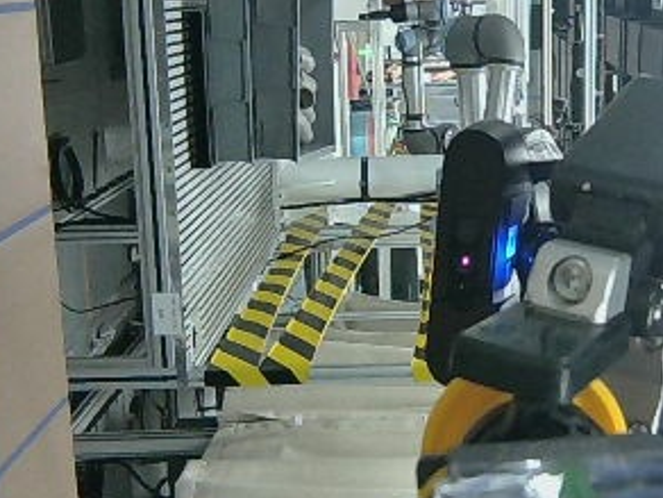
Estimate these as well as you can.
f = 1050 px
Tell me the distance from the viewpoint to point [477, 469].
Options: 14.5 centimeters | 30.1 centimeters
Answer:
14.5 centimeters
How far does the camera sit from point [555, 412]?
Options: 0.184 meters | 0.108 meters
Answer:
0.184 meters
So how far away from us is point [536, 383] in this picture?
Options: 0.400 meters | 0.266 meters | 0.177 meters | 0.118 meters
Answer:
0.177 meters
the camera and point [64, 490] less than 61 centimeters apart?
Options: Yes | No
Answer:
No
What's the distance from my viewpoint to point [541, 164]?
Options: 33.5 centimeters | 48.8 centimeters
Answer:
33.5 centimeters
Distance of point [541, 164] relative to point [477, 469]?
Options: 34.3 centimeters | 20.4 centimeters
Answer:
20.4 centimeters
